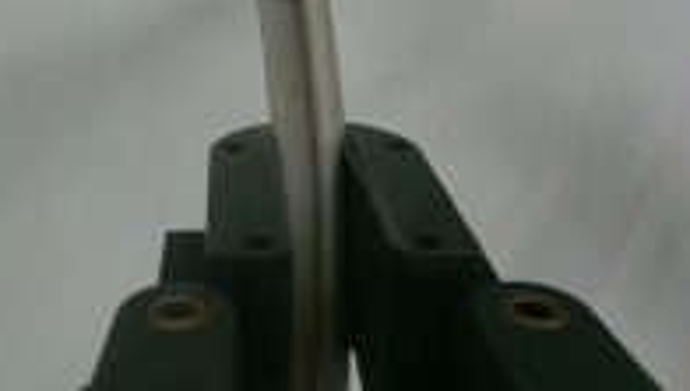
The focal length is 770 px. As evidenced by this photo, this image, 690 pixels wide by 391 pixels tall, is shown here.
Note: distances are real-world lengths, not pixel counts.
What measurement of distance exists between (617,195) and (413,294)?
27.4 cm

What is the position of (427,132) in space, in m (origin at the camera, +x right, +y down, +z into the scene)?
(0.027, -0.022, 0.261)

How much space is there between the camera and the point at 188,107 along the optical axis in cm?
19.8

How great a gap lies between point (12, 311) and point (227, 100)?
0.274ft

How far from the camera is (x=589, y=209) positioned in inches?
12.13

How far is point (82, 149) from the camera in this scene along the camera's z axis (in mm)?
173

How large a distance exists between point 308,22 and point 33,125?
9.6 cm

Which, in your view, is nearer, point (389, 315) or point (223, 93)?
point (389, 315)

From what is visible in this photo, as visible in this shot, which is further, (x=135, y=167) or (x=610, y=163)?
(x=610, y=163)

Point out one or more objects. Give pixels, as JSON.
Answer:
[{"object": "thin grey bar", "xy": [304, 244]}]

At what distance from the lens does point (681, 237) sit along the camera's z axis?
0.347 meters

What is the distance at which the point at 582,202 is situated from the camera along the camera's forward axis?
12.04 inches

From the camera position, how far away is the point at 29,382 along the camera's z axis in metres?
0.148

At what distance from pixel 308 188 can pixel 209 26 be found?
13.6 cm

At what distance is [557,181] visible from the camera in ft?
0.986

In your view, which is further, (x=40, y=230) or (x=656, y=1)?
(x=656, y=1)

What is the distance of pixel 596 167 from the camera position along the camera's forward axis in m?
0.323

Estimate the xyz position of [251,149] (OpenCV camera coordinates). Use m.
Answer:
(-0.011, -0.005, 0.089)
